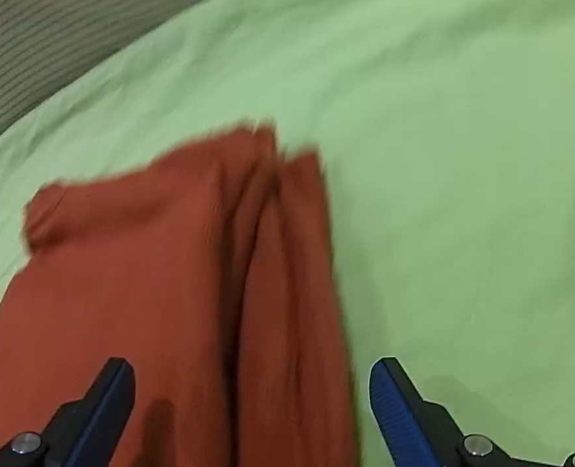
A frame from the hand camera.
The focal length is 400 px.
[request] Is the green sheet at (551, 154) less than 22 centimeters out from the lens?
[reply] Yes.
[request] Estimate the camera's range to the spot at (389, 35).
[reply] Depth: 23.6 centimeters.
[request] In terms of distance to the camera, which is greater: the spot at (510, 227) or the spot at (119, 159)?
[reply] The spot at (119, 159) is farther.
[request] what depth is the spot at (540, 172) at
[reply] The depth is 15.9 centimeters.
[request] I'm trying to figure out how much farther back the spot at (242, 110) is than the spot at (426, 355). Any idea?
[reply] Roughly 10.8 centimeters.
[request] How far into the scene is the spot at (521, 307), counting from the camera?
[reply] The depth is 13.8 centimeters.
[request] In three-dimensional space, how far apart are the green sheet at (551, 154) and the spot at (426, 355)?
[reply] The distance is about 11.2 centimeters.
